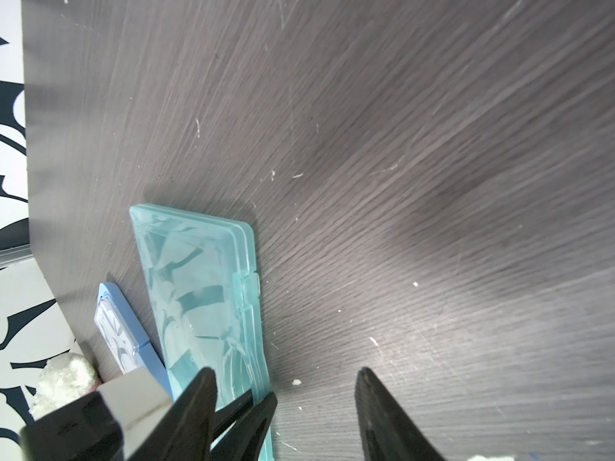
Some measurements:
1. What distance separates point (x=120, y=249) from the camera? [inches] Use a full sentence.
From where the picture was taken, point (x=120, y=249) is about 13.0 inches away.
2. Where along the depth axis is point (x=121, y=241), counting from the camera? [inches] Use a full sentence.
Along the camera's viewing axis, point (x=121, y=241) is 12.5 inches out.
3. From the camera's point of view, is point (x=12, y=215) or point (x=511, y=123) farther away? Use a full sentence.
Looking at point (x=511, y=123) and point (x=12, y=215), the one further back is point (x=12, y=215).
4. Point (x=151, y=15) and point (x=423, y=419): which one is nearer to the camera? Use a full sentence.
Measured from the camera, the closer of point (x=151, y=15) and point (x=423, y=419) is point (x=423, y=419).
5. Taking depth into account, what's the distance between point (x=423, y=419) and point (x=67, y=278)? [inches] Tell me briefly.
Straight-line distance, point (x=423, y=419) to point (x=67, y=278): 27.7 inches.
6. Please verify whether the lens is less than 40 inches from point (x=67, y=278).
Yes.
